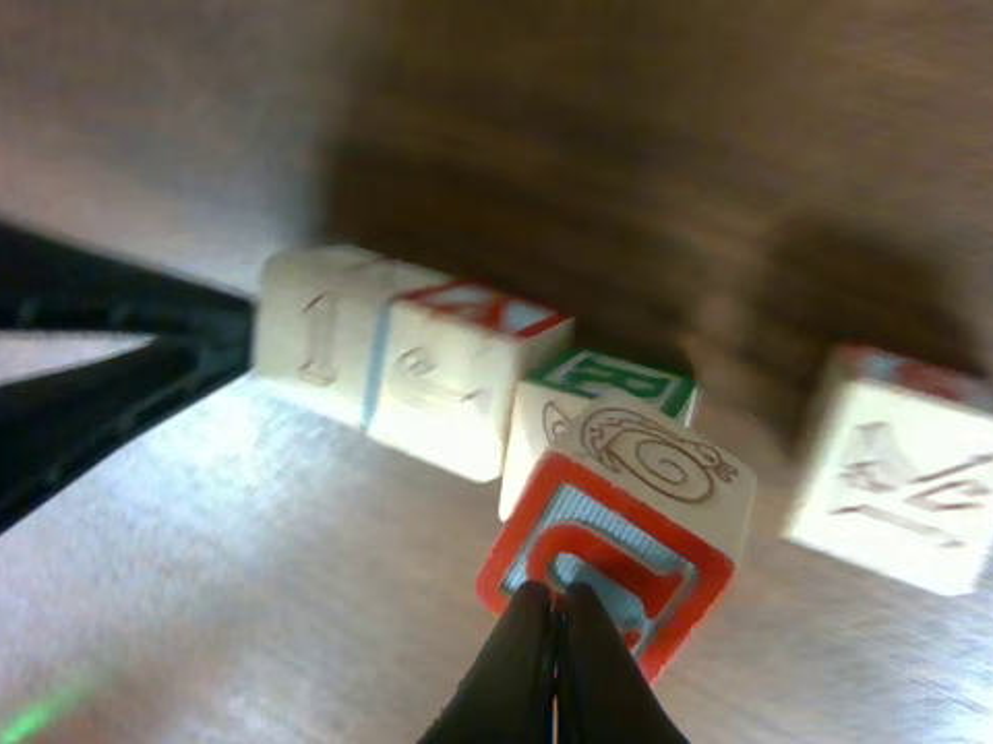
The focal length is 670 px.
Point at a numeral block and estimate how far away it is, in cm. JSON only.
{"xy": [472, 337], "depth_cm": 12.7}
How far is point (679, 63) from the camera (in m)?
0.131
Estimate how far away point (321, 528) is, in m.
0.193
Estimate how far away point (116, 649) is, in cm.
24.3
